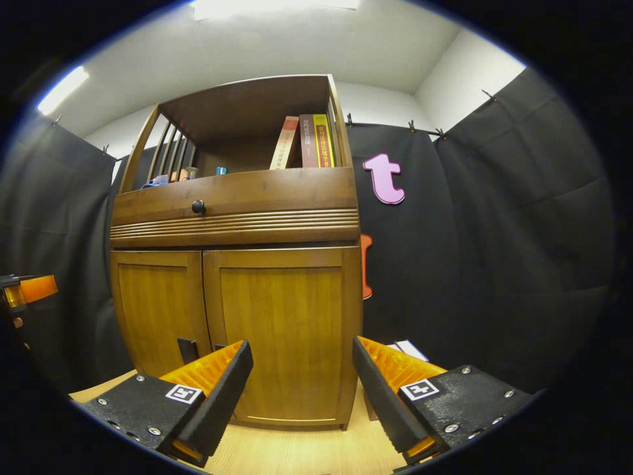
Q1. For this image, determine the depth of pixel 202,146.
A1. 77.3cm.

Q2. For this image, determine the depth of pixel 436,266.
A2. 88.5cm.

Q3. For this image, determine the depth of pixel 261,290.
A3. 33.5cm.

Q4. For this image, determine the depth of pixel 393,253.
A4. 89.9cm.

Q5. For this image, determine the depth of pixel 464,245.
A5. 87.0cm.

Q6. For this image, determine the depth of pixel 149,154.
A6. 87.1cm.

